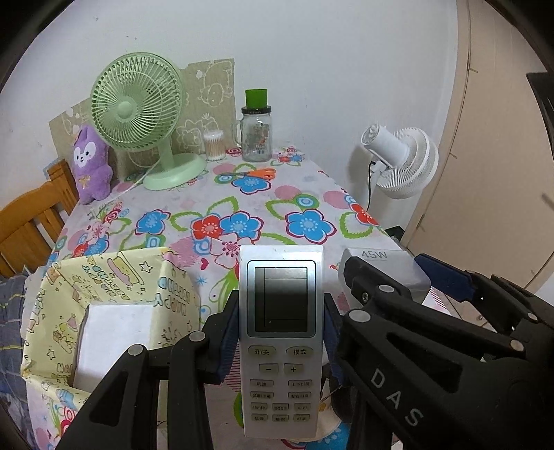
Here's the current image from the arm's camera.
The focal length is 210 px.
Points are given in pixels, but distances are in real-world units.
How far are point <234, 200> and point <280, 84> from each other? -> 0.411 m.
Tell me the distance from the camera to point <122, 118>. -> 0.258 m.
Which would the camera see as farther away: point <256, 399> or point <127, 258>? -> Point <127, 258>.
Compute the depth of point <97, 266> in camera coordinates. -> 0.170 m.
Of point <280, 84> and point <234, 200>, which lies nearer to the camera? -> Point <234, 200>.
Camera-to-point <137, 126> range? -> 0.288 m.
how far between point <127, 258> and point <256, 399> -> 0.175 m.
